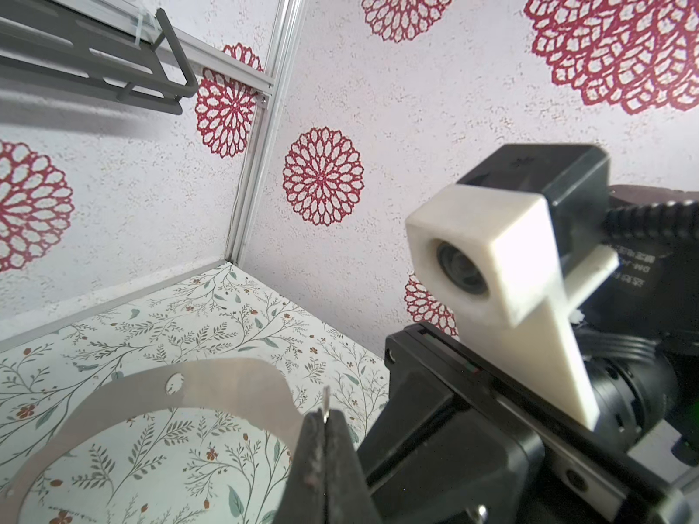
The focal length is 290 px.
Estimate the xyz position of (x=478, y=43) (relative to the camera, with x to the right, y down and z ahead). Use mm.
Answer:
(223, -359, 534)

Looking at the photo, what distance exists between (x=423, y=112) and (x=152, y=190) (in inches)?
21.00

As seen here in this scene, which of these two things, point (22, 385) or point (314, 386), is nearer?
point (22, 385)

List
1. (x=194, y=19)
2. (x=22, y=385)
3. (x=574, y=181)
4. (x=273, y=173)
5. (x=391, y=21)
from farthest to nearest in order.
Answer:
(x=273, y=173)
(x=391, y=21)
(x=194, y=19)
(x=22, y=385)
(x=574, y=181)

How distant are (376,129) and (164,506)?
0.650m

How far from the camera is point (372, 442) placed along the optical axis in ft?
0.370

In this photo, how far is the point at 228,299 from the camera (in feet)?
2.027

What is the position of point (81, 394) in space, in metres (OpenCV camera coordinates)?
(-0.344, 0.160, 0.347)

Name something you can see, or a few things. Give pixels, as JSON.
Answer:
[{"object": "keyring", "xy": [220, 385]}]

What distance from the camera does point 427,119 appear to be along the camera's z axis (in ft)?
1.931

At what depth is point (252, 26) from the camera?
561 millimetres

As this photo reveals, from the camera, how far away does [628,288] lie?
0.438 feet

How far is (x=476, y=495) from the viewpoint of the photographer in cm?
9.5

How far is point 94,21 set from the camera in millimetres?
317

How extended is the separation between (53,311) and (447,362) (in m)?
0.592

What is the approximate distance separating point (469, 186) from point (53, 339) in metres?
0.563

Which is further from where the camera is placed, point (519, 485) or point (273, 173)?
point (273, 173)

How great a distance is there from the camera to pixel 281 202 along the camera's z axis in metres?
0.734
